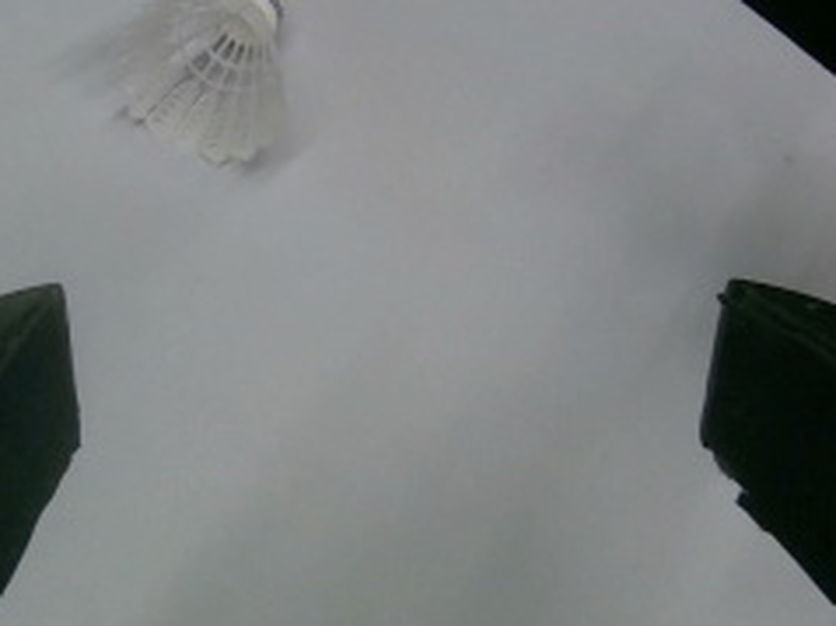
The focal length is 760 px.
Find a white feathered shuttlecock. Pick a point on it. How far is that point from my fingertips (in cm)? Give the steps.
Where the fingertips would meet: pixel (380, 322), depth ≈ 11.4 cm
White feathered shuttlecock: pixel (197, 64), depth ≈ 30.8 cm
Forward = object depth - fingertip depth = 30.8 - 11.4 = 19.4 cm
Right of the fingertips ≈ -5.8 cm
Down from the fingertips ≈ -9.2 cm
Total distance = sqrt(forward^2 + right^2 + down^2) = sqrt(19.4^2 + (-5.8)^2 + (-9.2)^2) = 22.2 cm
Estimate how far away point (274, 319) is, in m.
0.268
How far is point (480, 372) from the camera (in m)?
0.281
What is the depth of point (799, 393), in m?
0.079
